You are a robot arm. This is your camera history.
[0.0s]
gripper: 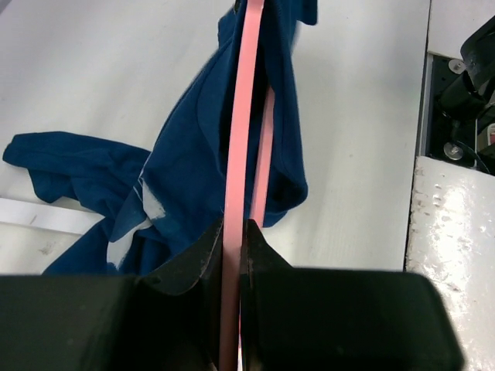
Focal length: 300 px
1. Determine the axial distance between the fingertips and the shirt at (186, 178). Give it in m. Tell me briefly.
Looks like 0.126 metres.
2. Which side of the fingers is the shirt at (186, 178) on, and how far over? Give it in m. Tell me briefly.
Approximately 0.055 metres to the left.
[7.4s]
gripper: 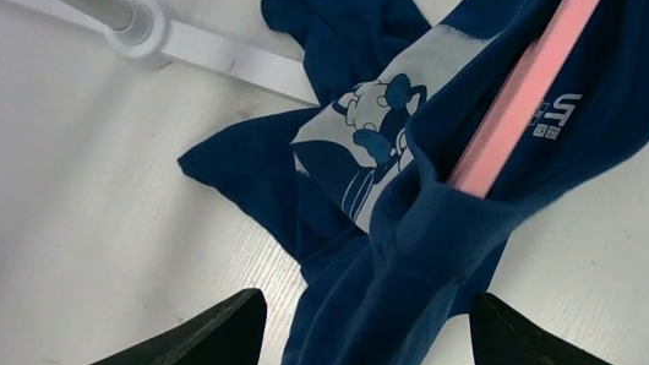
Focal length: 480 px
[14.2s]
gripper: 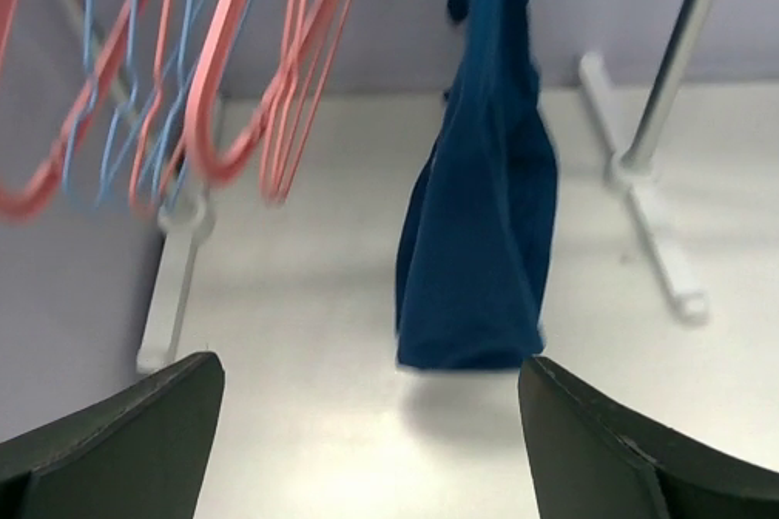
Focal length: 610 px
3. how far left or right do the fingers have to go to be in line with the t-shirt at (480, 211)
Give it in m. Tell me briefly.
Roughly 0.058 metres to the right for the t-shirt at (480, 211).
